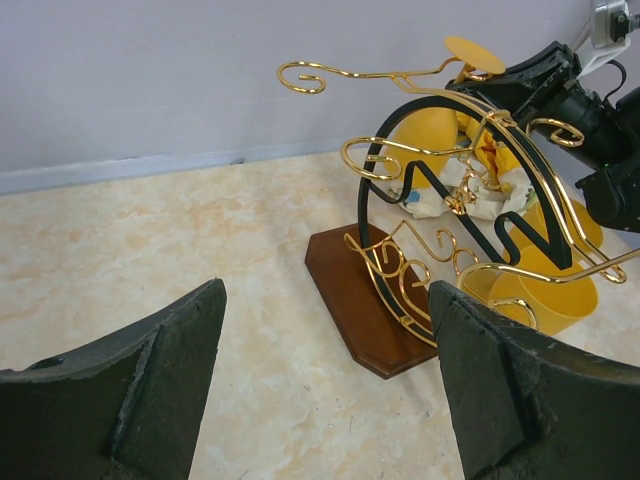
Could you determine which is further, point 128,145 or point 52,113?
point 128,145

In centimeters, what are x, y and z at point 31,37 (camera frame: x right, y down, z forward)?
(-32.0, -22.1, 42.1)

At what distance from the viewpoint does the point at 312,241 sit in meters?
0.545

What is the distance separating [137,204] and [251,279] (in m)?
0.198

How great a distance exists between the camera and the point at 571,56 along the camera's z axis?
1.316 feet

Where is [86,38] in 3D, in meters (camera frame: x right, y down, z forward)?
(-0.272, -0.231, 0.441)

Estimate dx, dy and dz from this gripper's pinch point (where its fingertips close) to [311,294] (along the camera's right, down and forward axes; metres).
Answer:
(-0.019, 0.050, 0.356)

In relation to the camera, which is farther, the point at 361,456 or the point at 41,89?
the point at 41,89

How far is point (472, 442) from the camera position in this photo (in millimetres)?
105

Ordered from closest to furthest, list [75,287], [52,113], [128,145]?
1. [75,287]
2. [52,113]
3. [128,145]

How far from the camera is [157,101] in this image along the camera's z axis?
530 millimetres

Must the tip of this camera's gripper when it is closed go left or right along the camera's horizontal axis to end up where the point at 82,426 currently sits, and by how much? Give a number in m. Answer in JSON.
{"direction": "left", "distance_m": 0.041}

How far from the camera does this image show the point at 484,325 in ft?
0.323

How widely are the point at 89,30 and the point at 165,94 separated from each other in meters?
0.110

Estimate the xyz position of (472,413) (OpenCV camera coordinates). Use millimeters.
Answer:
(40, 47, 105)

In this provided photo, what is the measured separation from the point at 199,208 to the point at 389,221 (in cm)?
28.4

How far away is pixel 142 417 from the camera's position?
84 millimetres

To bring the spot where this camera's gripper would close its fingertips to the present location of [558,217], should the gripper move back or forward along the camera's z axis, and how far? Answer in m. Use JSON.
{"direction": "forward", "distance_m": 0.110}

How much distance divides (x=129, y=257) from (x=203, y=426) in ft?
0.752

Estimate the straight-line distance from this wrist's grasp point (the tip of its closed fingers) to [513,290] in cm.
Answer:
29.8

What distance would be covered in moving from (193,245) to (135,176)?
0.519 ft

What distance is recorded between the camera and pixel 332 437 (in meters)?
0.406

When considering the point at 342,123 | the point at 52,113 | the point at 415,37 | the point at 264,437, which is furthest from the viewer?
the point at 342,123

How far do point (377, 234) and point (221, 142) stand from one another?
0.942 feet

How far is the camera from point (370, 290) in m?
0.505

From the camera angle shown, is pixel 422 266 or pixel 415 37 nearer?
pixel 422 266

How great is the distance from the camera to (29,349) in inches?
15.92
